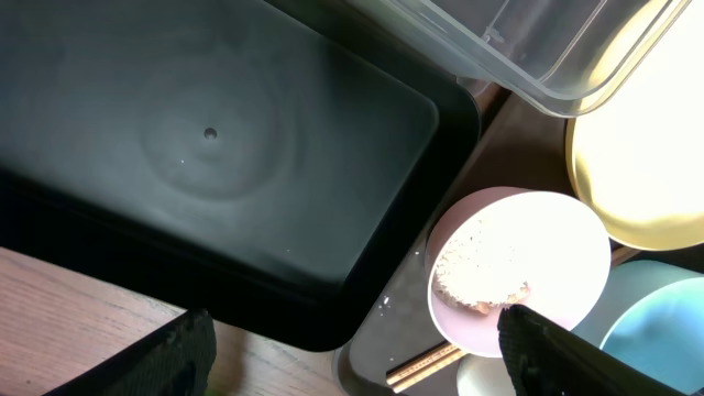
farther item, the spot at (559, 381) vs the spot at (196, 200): spot at (196, 200)
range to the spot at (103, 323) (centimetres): 26
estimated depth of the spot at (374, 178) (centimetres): 24
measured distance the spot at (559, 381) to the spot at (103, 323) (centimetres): 30
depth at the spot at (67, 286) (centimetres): 24
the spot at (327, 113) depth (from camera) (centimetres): 22
